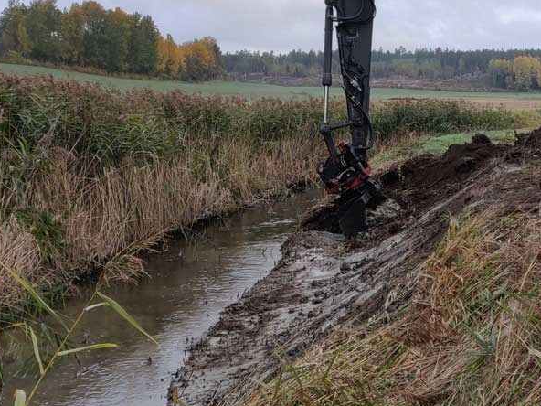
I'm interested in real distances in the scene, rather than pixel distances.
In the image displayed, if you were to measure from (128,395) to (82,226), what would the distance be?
3.24m

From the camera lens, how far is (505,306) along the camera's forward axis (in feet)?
11.1

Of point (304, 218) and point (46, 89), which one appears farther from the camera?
point (304, 218)

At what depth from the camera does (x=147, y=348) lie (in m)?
5.87

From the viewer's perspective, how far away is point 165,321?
6.65 meters

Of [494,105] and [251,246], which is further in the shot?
[494,105]

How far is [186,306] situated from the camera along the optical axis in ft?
23.3

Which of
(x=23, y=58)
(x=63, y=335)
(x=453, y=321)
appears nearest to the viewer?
(x=453, y=321)

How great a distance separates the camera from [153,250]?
8734mm

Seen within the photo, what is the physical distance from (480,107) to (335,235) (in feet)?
71.3

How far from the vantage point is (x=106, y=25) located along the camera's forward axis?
37.8 meters

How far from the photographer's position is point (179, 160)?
10539 millimetres

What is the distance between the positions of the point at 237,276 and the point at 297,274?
112cm

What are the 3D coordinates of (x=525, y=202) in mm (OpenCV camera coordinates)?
(1986, -3, 5298)

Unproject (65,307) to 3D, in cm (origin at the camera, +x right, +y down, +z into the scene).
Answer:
(-212, 108, 686)

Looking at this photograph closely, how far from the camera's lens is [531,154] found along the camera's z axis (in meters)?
8.18

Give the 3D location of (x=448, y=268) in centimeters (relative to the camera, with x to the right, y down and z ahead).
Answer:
(105, 39, 400)

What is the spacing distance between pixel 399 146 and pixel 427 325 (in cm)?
1519

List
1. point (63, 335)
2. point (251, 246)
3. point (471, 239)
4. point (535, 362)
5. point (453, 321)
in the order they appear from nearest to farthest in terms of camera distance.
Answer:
1. point (535, 362)
2. point (453, 321)
3. point (471, 239)
4. point (63, 335)
5. point (251, 246)

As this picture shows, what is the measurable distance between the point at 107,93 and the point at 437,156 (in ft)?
18.5

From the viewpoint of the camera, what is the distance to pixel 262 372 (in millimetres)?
4196

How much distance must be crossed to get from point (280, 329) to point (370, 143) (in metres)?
4.21
